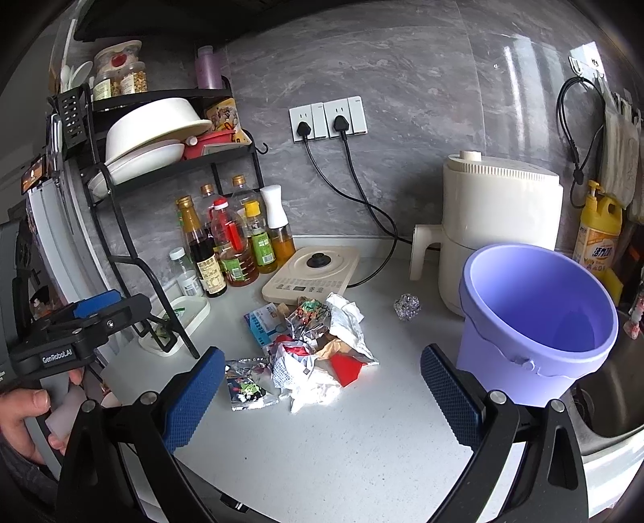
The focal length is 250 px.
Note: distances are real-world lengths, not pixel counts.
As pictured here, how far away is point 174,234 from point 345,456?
610mm

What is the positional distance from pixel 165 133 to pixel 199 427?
1.405 feet

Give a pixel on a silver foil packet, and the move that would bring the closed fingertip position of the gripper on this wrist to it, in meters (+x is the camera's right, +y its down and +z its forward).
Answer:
[248, 384], offset (-0.097, 0.105, 0.161)

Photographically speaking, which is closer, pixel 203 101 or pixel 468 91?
pixel 468 91

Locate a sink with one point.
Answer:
[604,402]

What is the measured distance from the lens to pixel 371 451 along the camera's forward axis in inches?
8.90

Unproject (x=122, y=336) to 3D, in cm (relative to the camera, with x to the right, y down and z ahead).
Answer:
(-48.0, 14.5, 44.0)

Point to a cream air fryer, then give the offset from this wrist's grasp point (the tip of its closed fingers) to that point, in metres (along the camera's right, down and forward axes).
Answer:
[495, 225], offset (0.233, -0.104, 0.140)

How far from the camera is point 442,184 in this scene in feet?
1.544

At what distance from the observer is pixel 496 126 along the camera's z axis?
347 millimetres

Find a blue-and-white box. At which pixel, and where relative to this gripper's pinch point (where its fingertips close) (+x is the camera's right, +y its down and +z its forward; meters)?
(262, 322), offset (-0.107, 0.046, 0.298)

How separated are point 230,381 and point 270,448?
10.4cm

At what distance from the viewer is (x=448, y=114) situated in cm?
38.0

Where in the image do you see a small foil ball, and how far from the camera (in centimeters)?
[407, 307], 38.2 centimeters

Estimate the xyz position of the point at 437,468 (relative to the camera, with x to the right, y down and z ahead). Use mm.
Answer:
(127, 211, 187)

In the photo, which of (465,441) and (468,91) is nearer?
(465,441)

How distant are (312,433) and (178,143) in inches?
19.33

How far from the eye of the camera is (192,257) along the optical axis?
0.523 meters

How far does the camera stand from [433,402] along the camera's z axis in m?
0.264

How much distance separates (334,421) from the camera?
272 mm

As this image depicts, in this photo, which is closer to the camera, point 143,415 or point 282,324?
point 143,415

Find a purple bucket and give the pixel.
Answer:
[539,322]

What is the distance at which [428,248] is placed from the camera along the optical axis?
542 mm
